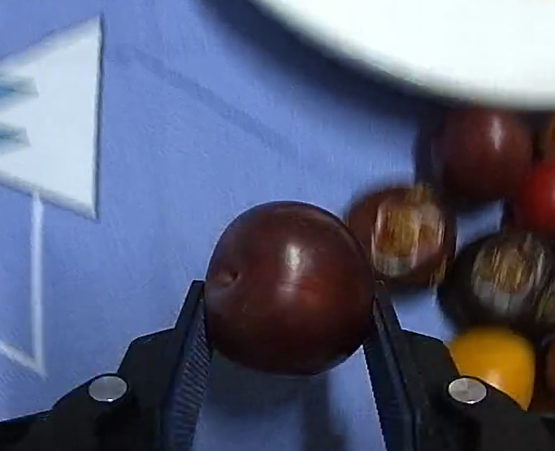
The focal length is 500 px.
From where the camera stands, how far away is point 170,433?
0.250ft

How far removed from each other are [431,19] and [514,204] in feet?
0.294

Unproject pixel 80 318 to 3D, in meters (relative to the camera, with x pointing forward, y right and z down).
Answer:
(0.156, -0.065, 0.032)

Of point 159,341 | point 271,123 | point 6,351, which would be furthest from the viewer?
point 271,123

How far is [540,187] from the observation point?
161 millimetres

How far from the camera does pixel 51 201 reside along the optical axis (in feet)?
0.547

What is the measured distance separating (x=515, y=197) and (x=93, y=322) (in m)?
0.153

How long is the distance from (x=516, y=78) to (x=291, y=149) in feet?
0.339

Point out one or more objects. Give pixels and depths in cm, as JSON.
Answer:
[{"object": "plate", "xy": [451, 54], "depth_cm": 19.0}, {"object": "plum", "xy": [290, 286], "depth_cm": 9.6}]

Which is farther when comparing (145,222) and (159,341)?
(145,222)

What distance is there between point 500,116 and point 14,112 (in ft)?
0.594

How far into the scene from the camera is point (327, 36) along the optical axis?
154 mm

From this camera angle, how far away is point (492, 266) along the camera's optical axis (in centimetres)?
15.6

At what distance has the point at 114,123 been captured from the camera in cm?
17.8

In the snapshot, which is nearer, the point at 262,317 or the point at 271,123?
the point at 262,317

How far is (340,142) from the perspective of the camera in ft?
0.601

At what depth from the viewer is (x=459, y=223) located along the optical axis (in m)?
0.176

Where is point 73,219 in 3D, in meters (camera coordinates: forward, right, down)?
(0.166, -0.071, -0.001)
